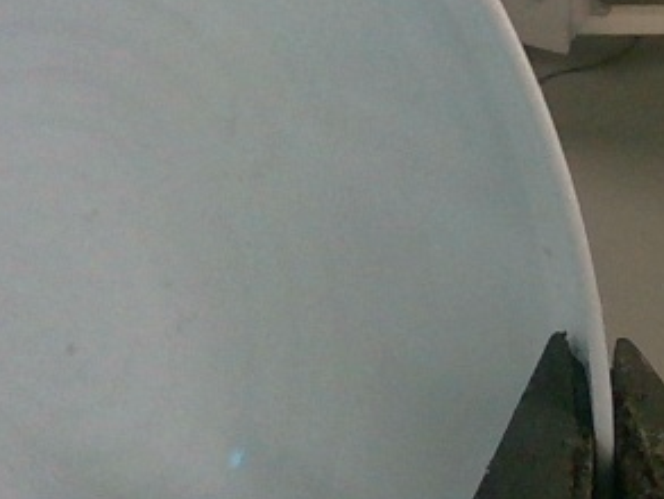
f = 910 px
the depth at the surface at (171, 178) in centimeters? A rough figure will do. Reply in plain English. From the viewpoint of this photo, the surface at (171, 178) is 13 cm away.
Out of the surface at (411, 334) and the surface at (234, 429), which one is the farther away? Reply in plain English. Between the surface at (411, 334) and the surface at (234, 429), the greater distance from the camera belongs to the surface at (234, 429).
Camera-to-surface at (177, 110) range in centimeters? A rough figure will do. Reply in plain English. The surface at (177, 110) appears at a camera distance of 13 cm.
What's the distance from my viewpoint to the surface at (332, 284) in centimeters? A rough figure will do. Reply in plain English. From where the picture was taken, the surface at (332, 284) is about 12 cm away.
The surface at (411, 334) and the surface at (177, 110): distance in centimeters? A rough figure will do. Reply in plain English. The distance from the surface at (411, 334) to the surface at (177, 110) is 5 cm.
